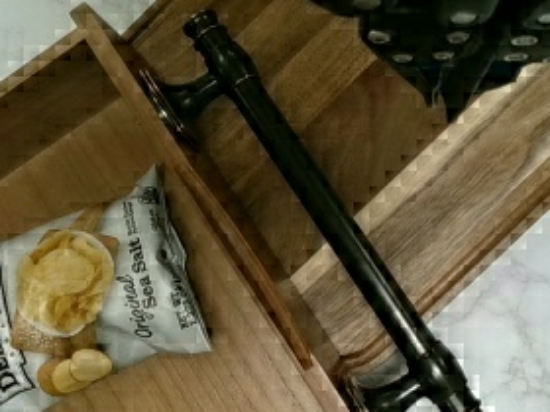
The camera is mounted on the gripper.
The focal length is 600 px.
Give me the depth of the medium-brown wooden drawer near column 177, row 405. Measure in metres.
around 0.420 m
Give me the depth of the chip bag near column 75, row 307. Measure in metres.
around 0.392 m
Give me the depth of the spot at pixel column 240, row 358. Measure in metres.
around 0.416 m
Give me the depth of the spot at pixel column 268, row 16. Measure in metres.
around 0.458 m
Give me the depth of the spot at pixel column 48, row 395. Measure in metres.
around 0.407 m
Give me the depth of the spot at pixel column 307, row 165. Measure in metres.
around 0.374 m
